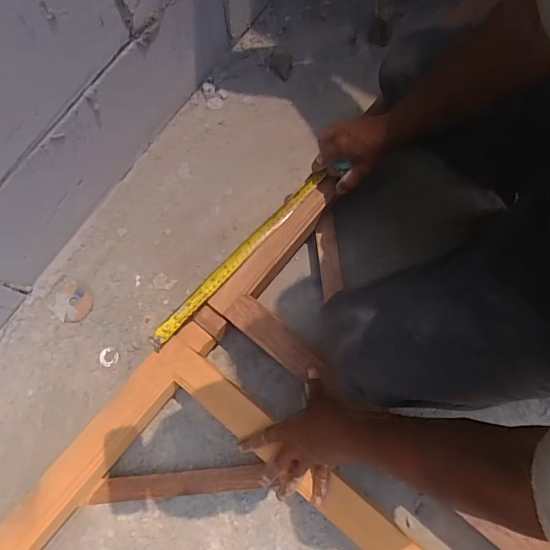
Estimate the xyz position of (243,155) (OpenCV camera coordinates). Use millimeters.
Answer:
(-58, -223, 818)

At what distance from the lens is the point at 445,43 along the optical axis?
545 millimetres

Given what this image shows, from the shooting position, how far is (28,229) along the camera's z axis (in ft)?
2.226

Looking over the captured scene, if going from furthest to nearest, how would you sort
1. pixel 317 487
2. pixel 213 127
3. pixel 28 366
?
pixel 213 127
pixel 28 366
pixel 317 487

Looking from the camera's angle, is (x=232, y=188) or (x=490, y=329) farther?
(x=232, y=188)

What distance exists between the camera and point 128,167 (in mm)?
815

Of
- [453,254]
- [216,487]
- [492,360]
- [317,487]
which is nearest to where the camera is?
[492,360]

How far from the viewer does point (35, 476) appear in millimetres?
679

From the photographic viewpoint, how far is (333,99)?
0.856 meters

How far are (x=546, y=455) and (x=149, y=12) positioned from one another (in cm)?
70.5

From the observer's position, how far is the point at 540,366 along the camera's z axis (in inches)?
16.51

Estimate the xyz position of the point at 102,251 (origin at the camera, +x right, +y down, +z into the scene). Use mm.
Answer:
(-304, -42, 774)

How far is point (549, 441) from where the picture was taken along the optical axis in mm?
294

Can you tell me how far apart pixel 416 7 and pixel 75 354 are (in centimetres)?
94.9

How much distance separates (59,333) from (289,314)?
387 mm

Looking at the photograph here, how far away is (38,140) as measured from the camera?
0.588 meters

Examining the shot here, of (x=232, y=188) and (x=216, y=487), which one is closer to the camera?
(x=216, y=487)

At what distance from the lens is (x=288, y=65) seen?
2.826ft

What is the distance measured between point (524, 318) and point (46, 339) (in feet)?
2.297

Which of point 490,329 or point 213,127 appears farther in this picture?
point 213,127

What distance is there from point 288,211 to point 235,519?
474mm

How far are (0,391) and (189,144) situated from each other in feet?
1.742

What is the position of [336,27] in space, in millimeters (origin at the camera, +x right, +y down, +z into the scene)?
(124, -499, 881)
